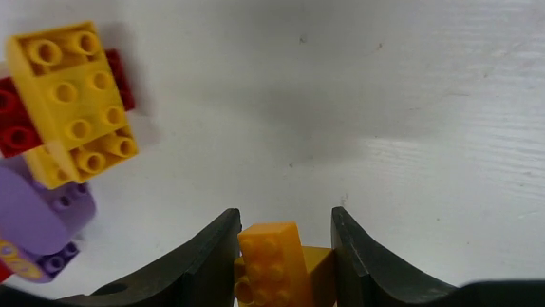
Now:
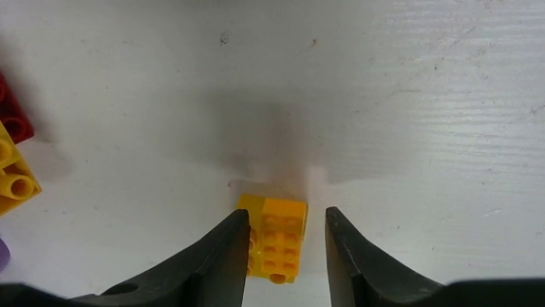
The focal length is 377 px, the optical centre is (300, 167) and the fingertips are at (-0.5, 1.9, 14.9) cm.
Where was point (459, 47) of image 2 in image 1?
[508, 58]
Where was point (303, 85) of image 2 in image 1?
[365, 82]
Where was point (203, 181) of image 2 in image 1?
[269, 160]
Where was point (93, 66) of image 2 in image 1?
[192, 53]
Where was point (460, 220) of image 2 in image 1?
[497, 219]
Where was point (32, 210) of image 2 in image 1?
[123, 170]
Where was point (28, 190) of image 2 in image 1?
[130, 151]
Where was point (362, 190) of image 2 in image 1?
[408, 182]
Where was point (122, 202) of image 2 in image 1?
[198, 172]
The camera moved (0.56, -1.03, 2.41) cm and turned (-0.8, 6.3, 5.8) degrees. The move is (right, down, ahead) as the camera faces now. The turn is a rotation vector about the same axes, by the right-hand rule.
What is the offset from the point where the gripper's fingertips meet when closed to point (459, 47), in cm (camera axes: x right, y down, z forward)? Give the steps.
Match in image 1: (508, 58)
Lens distortion: small, but there's too little parallax to triangulate reliably
Depth ≈ 13.0 cm
Right of the camera = (x − centre x) × depth / focal length = (459 − 300) × 13.0 / 377 = 5.5 cm
Down from the camera = (y − centre y) × depth / focal length = (47 − 167) × 13.0 / 377 = -4.1 cm
Offset = (right, down, depth) − fingertips = (5.5, -4.1, 13.0) − (-0.5, 1.9, 14.9) = (6.0, -6.0, -1.9) cm
Would closing now pinch that exact spot? no
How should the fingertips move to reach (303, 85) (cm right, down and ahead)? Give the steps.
Match in image 1: (365, 82)
Lens distortion: small
With the camera's turn undone = (365, 82) rotated by (0.8, -6.3, -5.8) degrees = (314, 73)
Parallax in y = 73 − 85 = -12 px
Pixels from centre = 73 − 167 = -94 px
Depth = (focal length × move down − pixels from centre × move ahead) / parallax = (377 × (-1.03) − (-94) × 2.41) / (-12) = (-388.31 − (-226.54)) / (-12) = -161.77 / (-12) = 13.5 cm
Right of the camera = (x − centre x) × depth / focal length = (303 − 300) × 13.5 / 377 = 0.1 cm
Down from the camera = (y − centre y) × depth / focal length = (85 − 167) × 13.5 / 377 = -2.9 cm
Offset = (right, down, depth) − fingertips = (0.1, -2.9, 13.5) − (-0.5, 1.9, 14.9) = (0.6, -4.8, -1.4) cm
Would closing now pinch that exact spot? no
